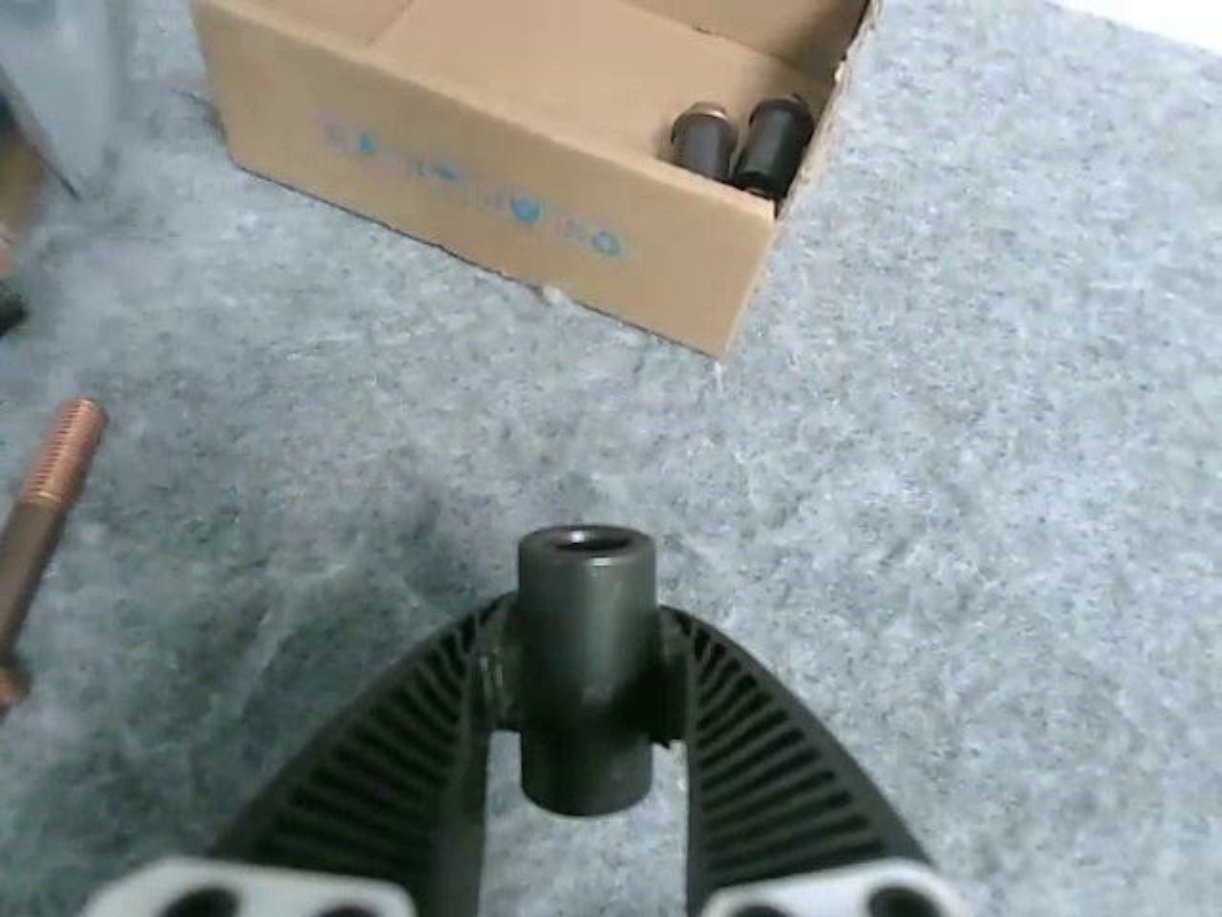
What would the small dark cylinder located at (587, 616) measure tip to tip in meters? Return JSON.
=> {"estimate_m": 0.038}
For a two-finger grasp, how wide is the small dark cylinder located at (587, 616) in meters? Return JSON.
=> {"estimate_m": 0.017}
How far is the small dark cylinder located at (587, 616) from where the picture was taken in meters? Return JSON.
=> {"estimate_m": 0.110}
